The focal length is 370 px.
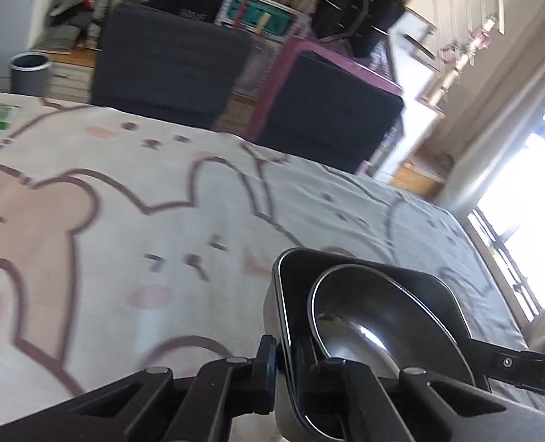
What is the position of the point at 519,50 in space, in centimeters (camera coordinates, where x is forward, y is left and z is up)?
(236.1, -207.2, 154.6)

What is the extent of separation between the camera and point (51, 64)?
156.6cm

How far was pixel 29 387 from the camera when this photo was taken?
22.6 cm

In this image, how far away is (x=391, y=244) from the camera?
23.78 inches

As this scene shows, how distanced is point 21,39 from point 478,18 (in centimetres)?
272.5

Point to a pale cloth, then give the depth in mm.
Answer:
(171, 216), 439 mm

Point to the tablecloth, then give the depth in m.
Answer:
(103, 245), 0.362 m

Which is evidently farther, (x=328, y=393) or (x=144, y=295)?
(x=144, y=295)

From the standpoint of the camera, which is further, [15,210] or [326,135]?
[326,135]

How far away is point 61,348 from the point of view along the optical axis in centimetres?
26.5

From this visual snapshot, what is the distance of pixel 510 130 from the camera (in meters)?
2.38

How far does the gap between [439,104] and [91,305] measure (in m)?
2.61

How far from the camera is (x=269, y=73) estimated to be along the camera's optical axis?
196.1 centimetres

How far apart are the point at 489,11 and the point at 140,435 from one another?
8.765ft

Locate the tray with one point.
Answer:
(289,294)

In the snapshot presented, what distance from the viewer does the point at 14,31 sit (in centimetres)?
144.9

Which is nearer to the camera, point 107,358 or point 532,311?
point 107,358

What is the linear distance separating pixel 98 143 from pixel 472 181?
9.406 feet

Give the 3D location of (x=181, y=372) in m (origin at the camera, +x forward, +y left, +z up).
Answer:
(0.300, 0.083, -0.134)

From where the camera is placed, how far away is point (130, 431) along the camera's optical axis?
0.195 ft
